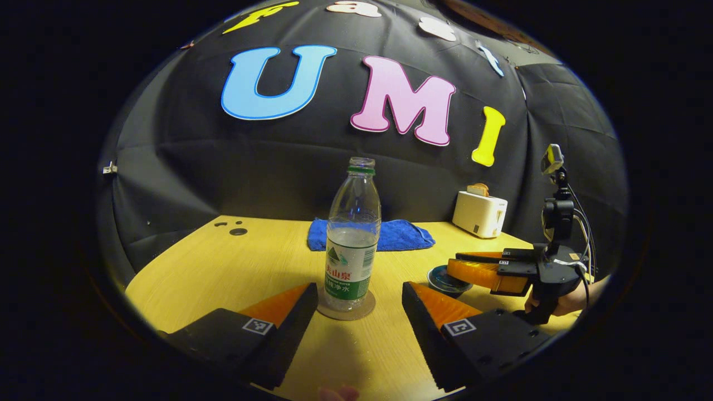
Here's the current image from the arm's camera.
How far is the spot at (359, 278) from me, looking through this camera?
1. 11.2 centimeters 2. 20.1 centimeters
-> 2. 20.1 centimeters
Which is closer to where the photo was taken from, the spot at (277, 322) or the spot at (396, 148)?
1. the spot at (396, 148) 2. the spot at (277, 322)
-> 2. the spot at (277, 322)
Please report the distance between the lens and the spot at (326, 265).
1. 20.9 centimeters 2. 34.6 centimeters
-> 1. 20.9 centimeters
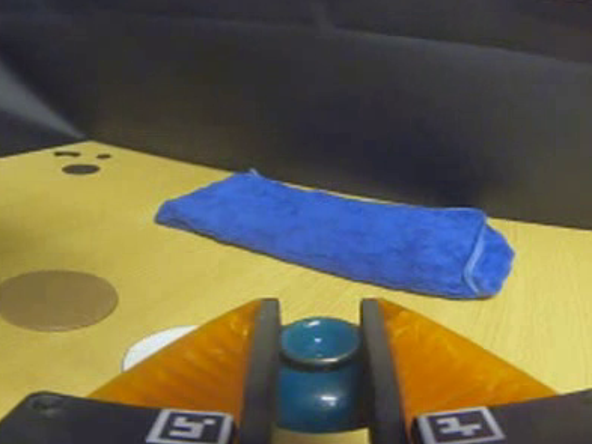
How far is the spot at (158, 322) from me, looking through this camera?
1. 31.6 centimeters 2. 46.0 centimeters 3. 21.8 centimeters
-> 1. 31.6 centimeters
Which is closer to where the photo was taken from, the spot at (424, 366) or the spot at (79, 369)?
1. the spot at (79, 369) 2. the spot at (424, 366)
-> 2. the spot at (424, 366)
Please report the distance between the lens and the spot at (98, 225).
1. 4.5 centimeters 2. 46.8 centimeters 3. 21.4 centimeters 4. 9.8 centimeters
-> 2. 46.8 centimeters
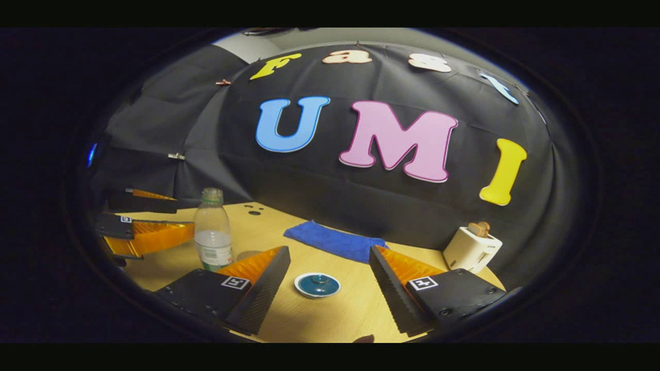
How far is the spot at (247, 214) from me, looking through this camera?
1. 60.0 centimeters 2. 35.4 centimeters
-> 1. 60.0 centimeters
Which is closer to where the photo was taken from, the spot at (282, 253) or the spot at (296, 205)?
1. the spot at (296, 205) 2. the spot at (282, 253)
-> 2. the spot at (282, 253)
Please report the distance between the lens and the spot at (437, 171).
1. 79.9 centimeters 2. 155.5 centimeters 3. 302.7 centimeters 4. 41.1 centimeters
-> 4. 41.1 centimeters
